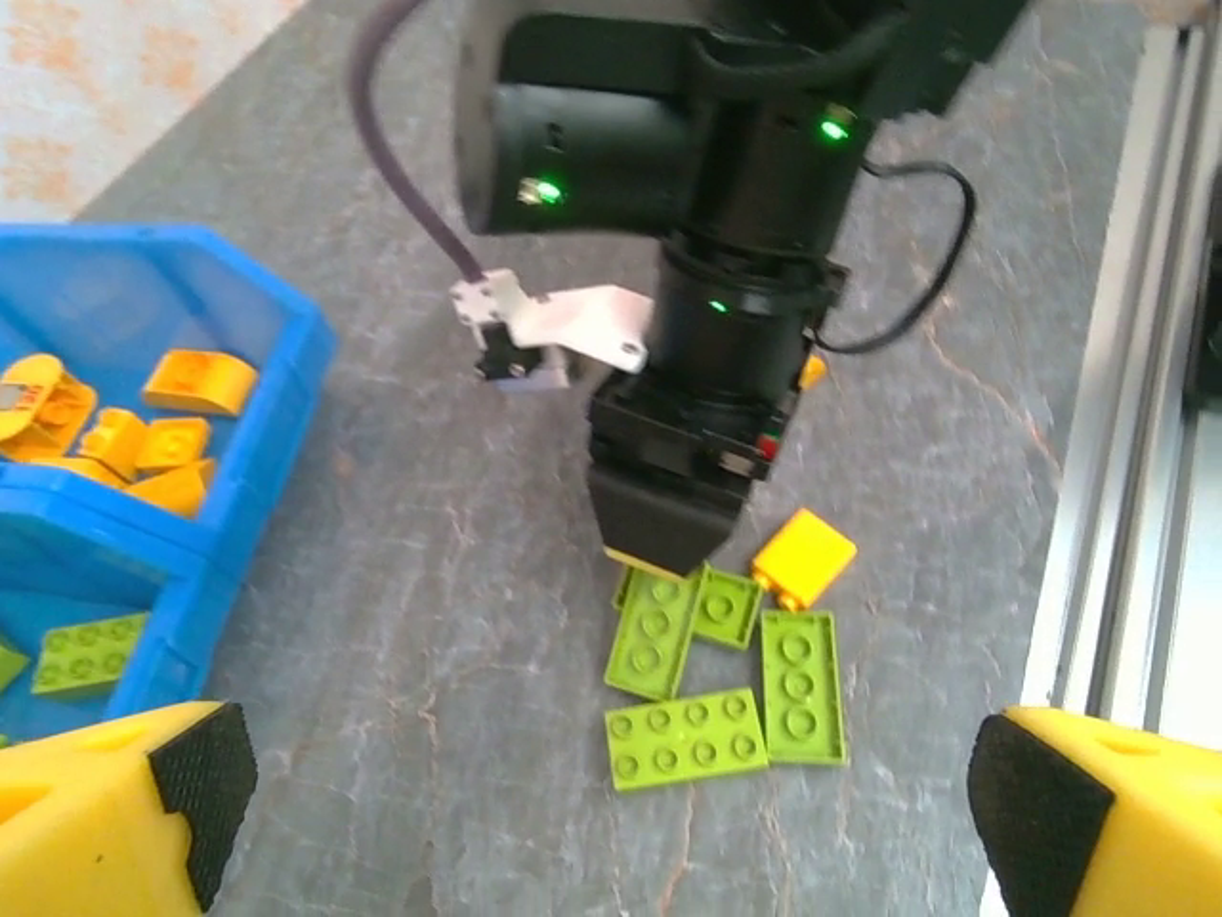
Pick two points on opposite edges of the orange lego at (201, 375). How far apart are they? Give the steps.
Actual size ≈ 3.6 cm
Edges: (197, 410), (204, 351)
Size in the image = √((204 − 197)² + (410 − 351)²) = 59 px
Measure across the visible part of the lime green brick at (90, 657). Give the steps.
Actual size ≈ 3.4 cm
Edges: (85, 625), (97, 692)
Size in the image = √((97 − 85)² + (692 − 625)²) = 68 px
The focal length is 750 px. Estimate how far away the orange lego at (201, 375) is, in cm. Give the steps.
Distance from the camera = focal length × actual size ÷ size in the image = 750 × 3.6 ÷ 59 = 45.8 cm
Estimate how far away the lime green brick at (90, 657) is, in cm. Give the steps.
Distance from the camera = focal length × actual size ÷ size in the image = 750 × 3.4 ÷ 68 = 37.5 cm
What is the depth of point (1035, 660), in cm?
32.9
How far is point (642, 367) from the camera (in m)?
0.26
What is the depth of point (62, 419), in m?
0.45
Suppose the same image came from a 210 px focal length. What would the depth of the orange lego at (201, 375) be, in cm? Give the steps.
Distance from the camera = focal length × actual size ÷ size in the image = 210 × 3.6 ÷ 59 = 12.8 cm
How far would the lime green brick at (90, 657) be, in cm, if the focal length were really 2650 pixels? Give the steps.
Distance from the camera = focal length × actual size ÷ size in the image = 2650 × 3.4 ÷ 68 = 132.5 cm
